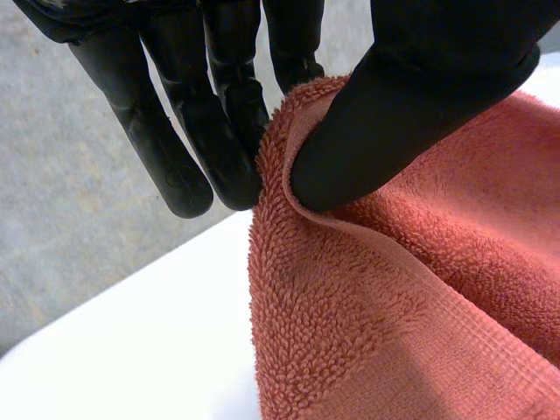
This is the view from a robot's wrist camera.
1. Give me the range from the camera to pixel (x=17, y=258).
21.6 in
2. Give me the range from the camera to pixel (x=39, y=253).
22.0 in
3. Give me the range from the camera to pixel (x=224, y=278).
18.5 in
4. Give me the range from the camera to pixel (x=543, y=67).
25.8 in
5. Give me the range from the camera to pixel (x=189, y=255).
23.3 in
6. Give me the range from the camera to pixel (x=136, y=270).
24.8 in
